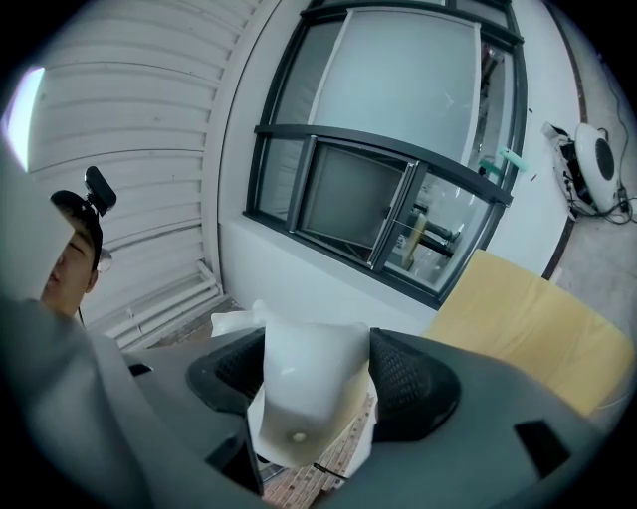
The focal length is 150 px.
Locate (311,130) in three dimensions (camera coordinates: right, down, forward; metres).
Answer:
(-0.069, -0.980, 0.970)

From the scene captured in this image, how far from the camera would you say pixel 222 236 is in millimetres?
1527

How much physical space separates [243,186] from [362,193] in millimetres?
1268

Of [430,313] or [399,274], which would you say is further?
[399,274]

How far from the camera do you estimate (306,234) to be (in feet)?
4.509

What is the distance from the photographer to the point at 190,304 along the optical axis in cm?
132.7

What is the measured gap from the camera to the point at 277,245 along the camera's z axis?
1199mm

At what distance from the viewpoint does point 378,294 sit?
3.173ft

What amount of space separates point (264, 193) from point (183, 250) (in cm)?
117.3

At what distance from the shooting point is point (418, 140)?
2.475ft

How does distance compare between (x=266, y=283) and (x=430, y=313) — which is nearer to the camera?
(x=430, y=313)

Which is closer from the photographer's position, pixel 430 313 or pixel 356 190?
pixel 430 313

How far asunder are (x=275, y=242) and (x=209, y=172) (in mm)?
997

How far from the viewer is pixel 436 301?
3.368 feet

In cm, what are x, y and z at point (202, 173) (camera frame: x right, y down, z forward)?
(-123.0, -86.8, 121.9)

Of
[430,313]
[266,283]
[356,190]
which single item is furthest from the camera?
[266,283]

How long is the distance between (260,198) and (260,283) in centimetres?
98.9

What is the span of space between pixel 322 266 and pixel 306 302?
0.370 metres

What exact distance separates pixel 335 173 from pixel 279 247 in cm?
77.2

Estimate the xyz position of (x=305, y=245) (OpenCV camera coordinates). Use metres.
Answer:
(-0.132, -0.098, 1.321)

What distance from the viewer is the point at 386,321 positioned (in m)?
0.934

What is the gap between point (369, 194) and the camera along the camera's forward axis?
1104 millimetres

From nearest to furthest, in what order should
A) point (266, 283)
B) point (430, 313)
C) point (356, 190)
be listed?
point (430, 313) < point (356, 190) < point (266, 283)
